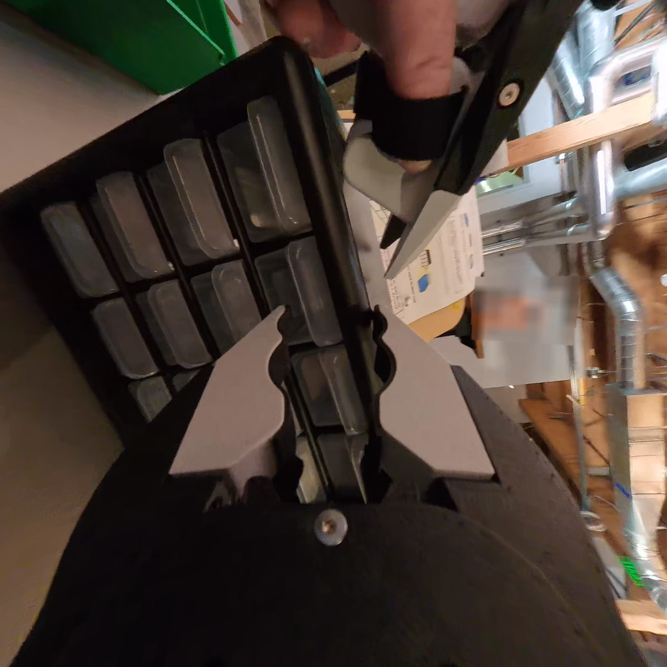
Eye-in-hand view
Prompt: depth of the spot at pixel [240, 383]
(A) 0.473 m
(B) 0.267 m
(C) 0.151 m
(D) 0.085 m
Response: D

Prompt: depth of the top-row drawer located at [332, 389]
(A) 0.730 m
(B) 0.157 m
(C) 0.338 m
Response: B

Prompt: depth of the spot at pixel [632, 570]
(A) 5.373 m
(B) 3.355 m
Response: B

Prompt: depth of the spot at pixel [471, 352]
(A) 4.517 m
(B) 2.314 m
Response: A

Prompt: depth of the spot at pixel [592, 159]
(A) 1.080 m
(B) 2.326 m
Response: B

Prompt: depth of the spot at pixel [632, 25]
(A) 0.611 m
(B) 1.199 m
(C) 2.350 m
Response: C

